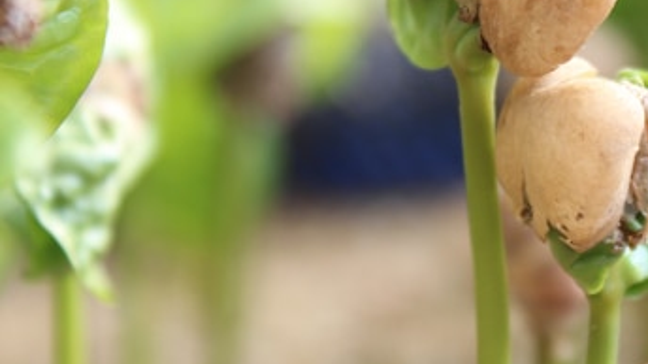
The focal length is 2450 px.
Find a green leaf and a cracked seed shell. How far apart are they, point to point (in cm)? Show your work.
Green leaf: pixel (89, 163), depth ≈ 16.8 cm
Cracked seed shell: pixel (590, 157), depth ≈ 14.0 cm
Difference across the image ≈ 3.4 cm
Depth difference = 16.8 - 14.0 = 2.8 cm
Distance = √(difference across the image² + depth difference²) = √(3.4² + 2.8²) = 4.4 cm
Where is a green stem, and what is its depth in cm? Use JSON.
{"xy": [230, 259], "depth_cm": 23.0}
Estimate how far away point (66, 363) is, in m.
0.170
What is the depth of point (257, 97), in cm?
22.4
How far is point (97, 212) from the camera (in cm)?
16.9
